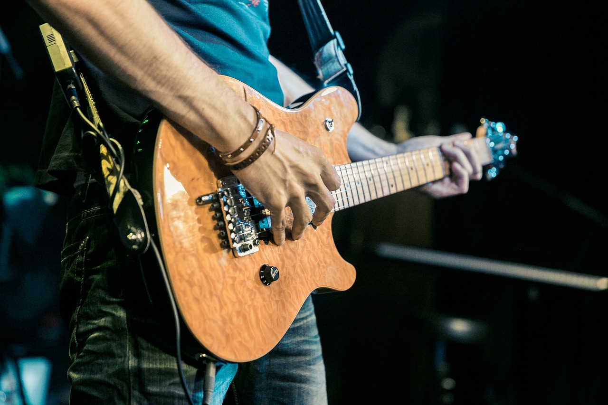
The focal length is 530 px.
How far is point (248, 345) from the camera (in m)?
0.60
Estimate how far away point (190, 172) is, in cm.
58.3
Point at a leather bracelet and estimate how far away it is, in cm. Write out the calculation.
Location: (247, 142)
Edge pixels: (224, 162), (264, 118)
Span in pixels = √((264 - 224)² + (162 - 118)²) = 59 px
Real span ≈ 6.6 cm
Depth = focal length × real span / span in pixels = 530 × 6.6 / 59 = 59.3 cm
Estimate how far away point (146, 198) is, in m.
0.55
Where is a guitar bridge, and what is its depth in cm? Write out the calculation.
Location: (238, 217)
Edge pixels: (220, 179), (254, 251)
Span in pixels = √((254 - 220)² + (251 - 179)²) = 80 px
Real span ≈ 9.4 cm
Depth = focal length × real span / span in pixels = 530 × 9.4 / 80 = 62.3 cm
